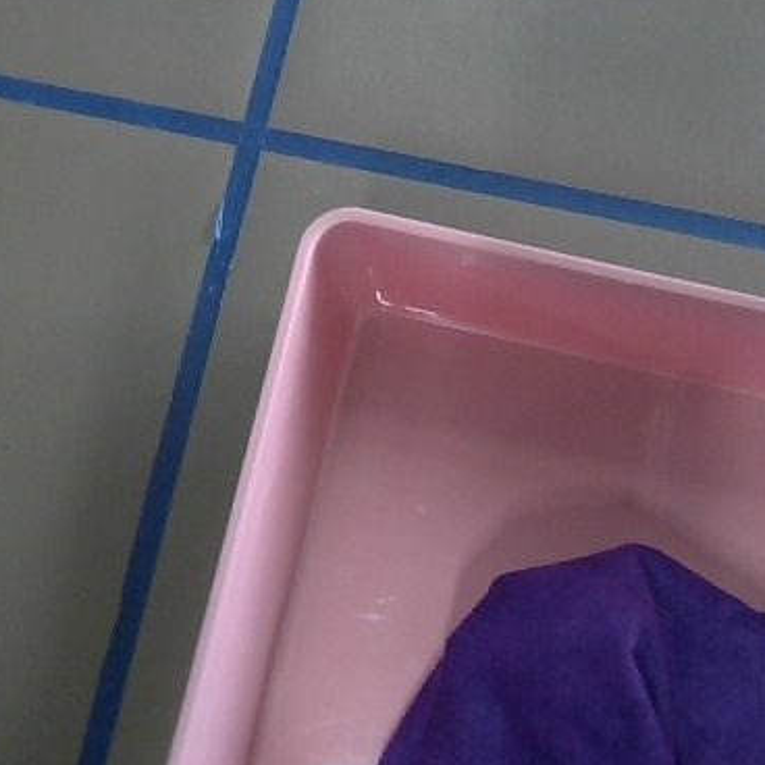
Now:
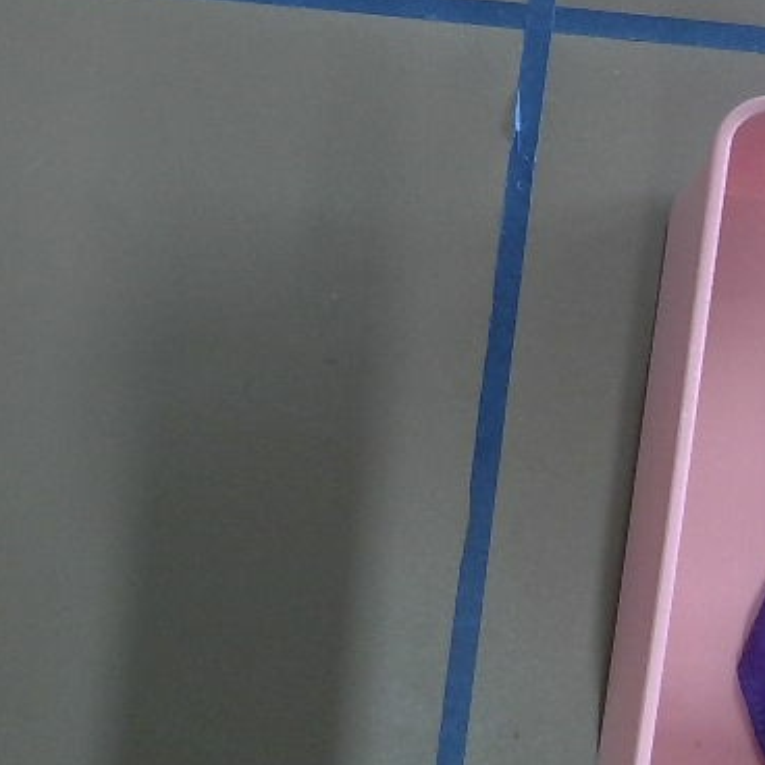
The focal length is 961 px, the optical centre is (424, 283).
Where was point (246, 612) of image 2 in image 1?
out of view
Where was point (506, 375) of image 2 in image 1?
[174, 474]
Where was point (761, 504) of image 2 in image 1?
[408, 626]
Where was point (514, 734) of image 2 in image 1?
out of view
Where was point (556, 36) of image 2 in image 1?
[264, 154]
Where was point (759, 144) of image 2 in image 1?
[377, 261]
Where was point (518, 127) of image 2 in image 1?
[218, 236]
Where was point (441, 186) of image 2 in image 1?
[138, 283]
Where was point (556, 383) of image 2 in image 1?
[222, 486]
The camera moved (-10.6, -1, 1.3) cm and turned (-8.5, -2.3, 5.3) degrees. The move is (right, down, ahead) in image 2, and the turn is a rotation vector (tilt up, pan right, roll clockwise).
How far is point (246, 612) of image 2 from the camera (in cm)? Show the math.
Match in image 1: out of view, so can't triangulate
Depth: about 36.2 cm
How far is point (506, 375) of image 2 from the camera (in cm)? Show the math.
Match in image 1: (174, 474)
Lens distortion: small
Corrected for the turn = (174, 474) rotated by (8.5, 2.3, -5.3) degrees = (231, 348)
Disparity in x = 231 - 506 = -275 px
Pixels from centre = 231 - 424 = -193 px
Depth = (focal length * move right - pixels from centre * move ahead) / disparity = (961 * (-10.6) - (-193) * 1.3) / (-275) = (-10186.6 - (-250.9)) / (-275) = -9935.7 / (-275) = 36.1 cm
